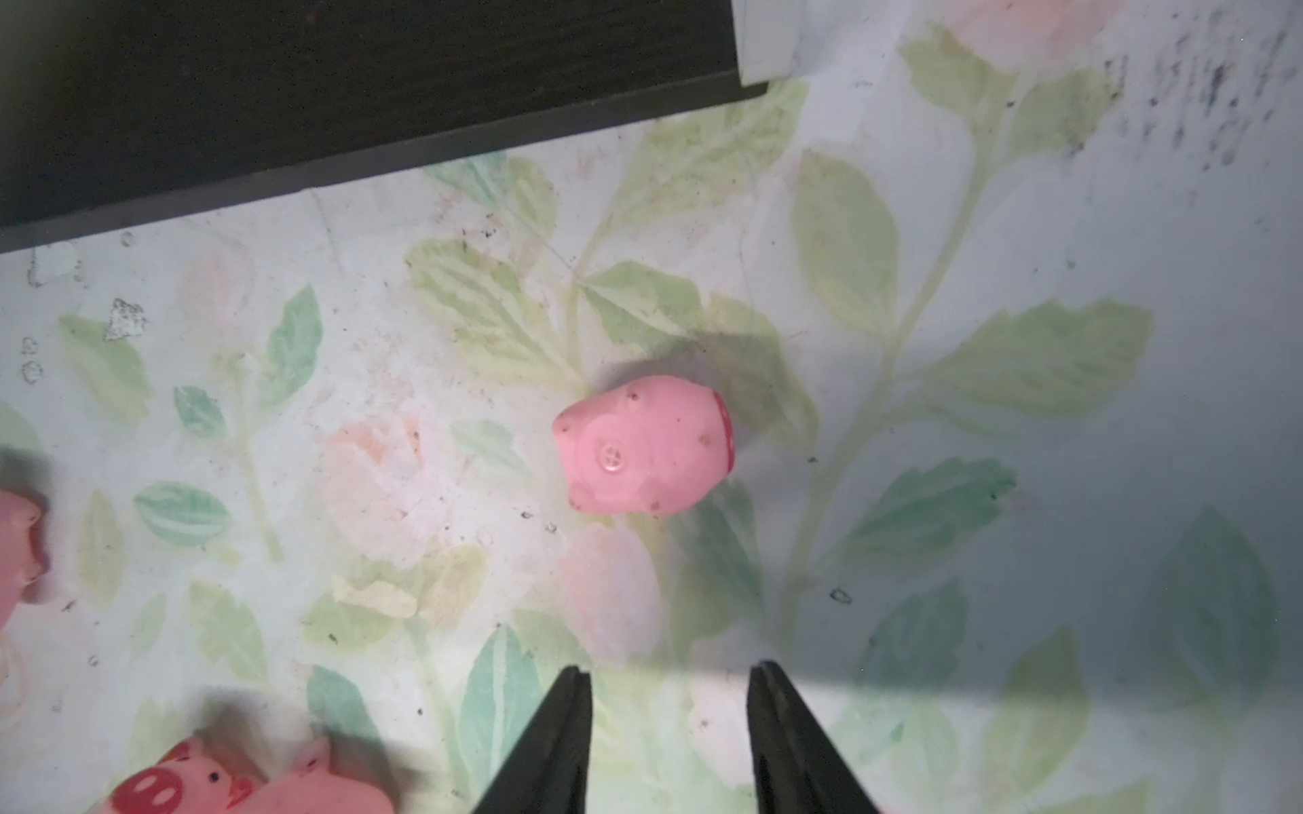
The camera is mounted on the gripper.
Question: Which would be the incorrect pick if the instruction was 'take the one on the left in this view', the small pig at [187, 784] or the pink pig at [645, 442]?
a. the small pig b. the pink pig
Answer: b

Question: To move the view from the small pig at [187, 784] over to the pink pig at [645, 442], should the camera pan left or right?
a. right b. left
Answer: a

